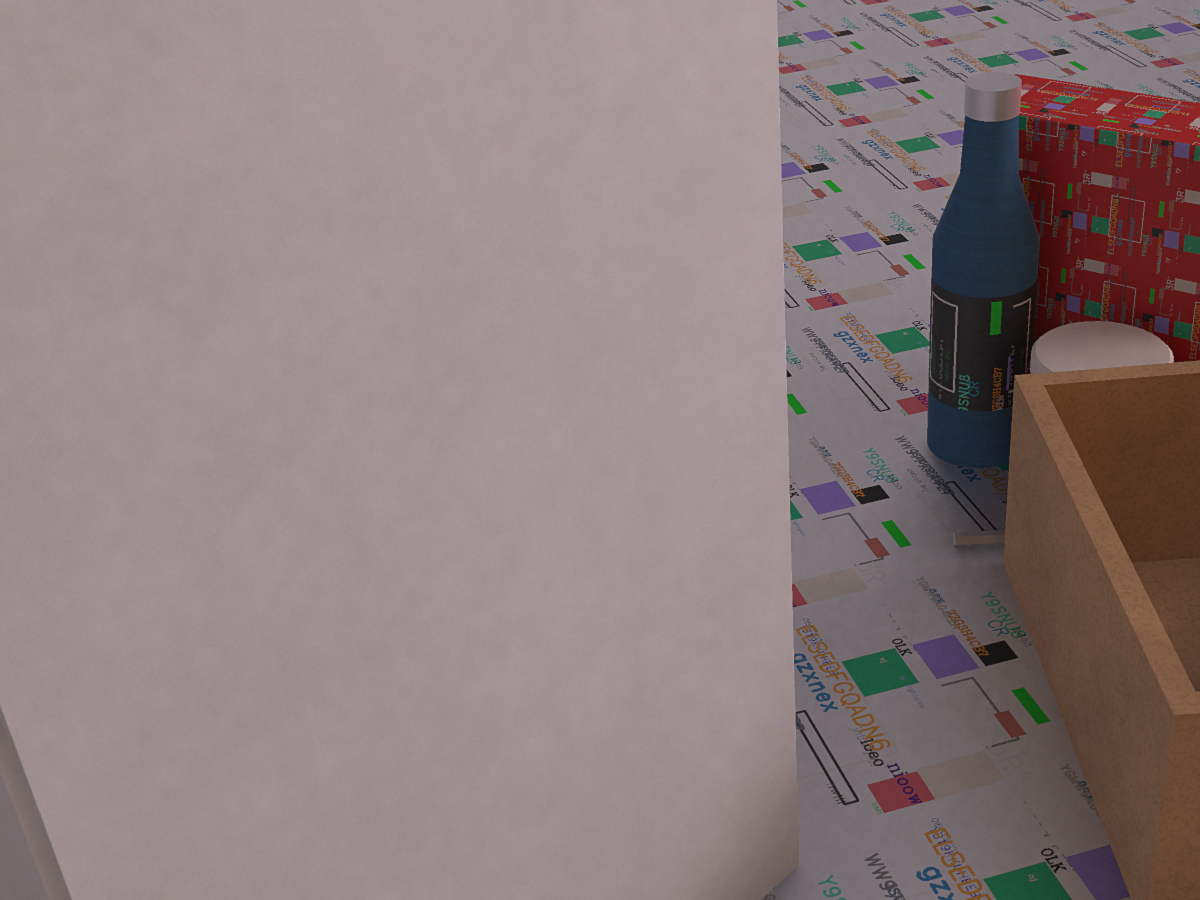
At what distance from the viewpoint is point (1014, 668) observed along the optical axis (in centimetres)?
82.2

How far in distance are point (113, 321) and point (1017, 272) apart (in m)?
0.64

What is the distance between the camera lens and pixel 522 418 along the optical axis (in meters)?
0.49

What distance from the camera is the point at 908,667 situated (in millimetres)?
829

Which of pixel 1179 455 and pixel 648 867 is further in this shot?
pixel 1179 455

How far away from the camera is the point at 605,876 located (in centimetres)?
61.2

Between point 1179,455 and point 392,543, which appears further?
point 1179,455

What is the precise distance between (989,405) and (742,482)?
0.40 m

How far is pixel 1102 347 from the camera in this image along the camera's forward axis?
897mm

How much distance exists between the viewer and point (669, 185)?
508mm

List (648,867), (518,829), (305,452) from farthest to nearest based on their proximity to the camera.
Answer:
(648,867) > (518,829) > (305,452)

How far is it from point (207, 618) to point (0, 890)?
0.11 m

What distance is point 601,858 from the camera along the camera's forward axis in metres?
0.61

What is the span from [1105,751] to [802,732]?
0.15 metres

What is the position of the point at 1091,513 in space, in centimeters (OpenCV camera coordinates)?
(22.0, 2.8, 72.5)

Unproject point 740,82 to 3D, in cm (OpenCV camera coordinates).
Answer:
(4.5, -11.7, 51.7)

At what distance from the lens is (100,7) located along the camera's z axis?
353mm

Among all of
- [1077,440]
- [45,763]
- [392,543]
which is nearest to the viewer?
[45,763]

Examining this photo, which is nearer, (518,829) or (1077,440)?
(518,829)

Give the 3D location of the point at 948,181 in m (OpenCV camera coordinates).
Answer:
(0.287, -0.221, 1.337)

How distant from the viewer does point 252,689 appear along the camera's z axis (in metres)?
0.45

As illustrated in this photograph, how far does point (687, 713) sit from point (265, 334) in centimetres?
26.8

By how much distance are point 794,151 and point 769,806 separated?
0.85 meters
